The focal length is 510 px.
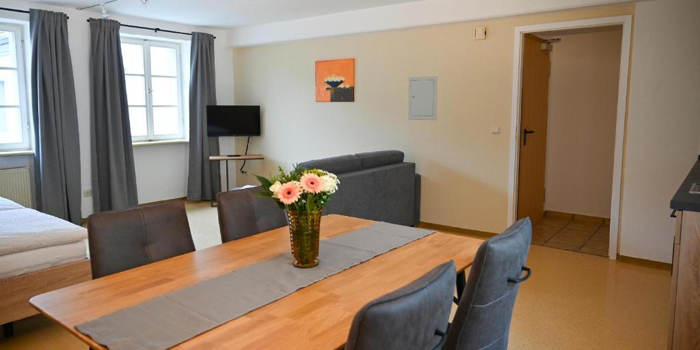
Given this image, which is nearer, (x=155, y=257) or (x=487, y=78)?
(x=155, y=257)

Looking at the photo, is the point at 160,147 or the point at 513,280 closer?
the point at 513,280

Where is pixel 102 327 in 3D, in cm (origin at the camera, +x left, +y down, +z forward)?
(72, 44, 150)

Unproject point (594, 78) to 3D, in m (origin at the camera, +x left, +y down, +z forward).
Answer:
(-2.90, -1.14, 6.10)

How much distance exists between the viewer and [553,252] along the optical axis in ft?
16.1

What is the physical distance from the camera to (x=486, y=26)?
5.19 metres

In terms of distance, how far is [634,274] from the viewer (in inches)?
168

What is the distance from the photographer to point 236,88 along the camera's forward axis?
308 inches

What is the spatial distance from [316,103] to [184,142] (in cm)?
204

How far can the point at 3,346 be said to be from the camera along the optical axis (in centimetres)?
301

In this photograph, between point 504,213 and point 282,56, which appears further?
point 282,56

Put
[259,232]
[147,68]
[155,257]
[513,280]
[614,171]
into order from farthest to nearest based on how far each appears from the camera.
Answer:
[147,68]
[614,171]
[259,232]
[155,257]
[513,280]

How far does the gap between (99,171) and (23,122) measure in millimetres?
957

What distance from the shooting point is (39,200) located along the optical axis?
5.71 meters

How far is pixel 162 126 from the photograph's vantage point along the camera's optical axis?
720 centimetres

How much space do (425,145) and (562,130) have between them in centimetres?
194

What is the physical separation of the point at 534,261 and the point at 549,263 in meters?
0.12

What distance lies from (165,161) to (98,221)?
17.3ft

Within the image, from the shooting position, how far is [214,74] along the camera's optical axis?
24.5 ft

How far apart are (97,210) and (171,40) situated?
8.25 feet

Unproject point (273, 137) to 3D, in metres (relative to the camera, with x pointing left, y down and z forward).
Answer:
(1.10, -0.55, 7.38)

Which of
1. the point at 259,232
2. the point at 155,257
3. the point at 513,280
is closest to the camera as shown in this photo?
the point at 513,280

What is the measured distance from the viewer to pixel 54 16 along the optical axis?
5.61 meters
